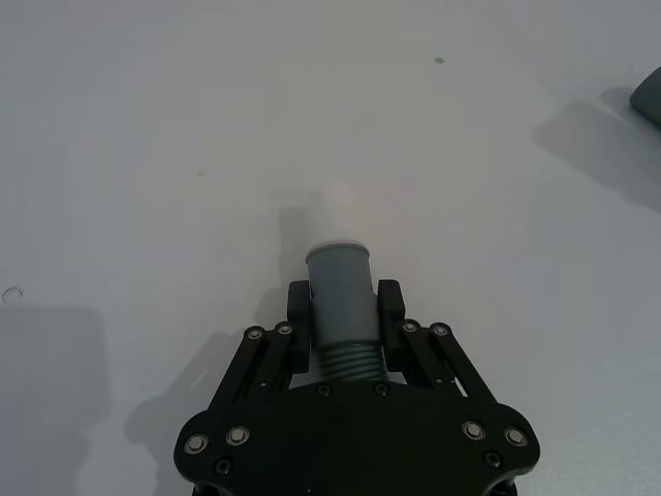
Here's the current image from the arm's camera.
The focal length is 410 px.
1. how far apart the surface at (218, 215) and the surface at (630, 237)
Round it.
approximately 0.21 meters
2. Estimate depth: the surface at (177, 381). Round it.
approximately 0.15 meters
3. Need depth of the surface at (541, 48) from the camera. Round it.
approximately 0.27 meters
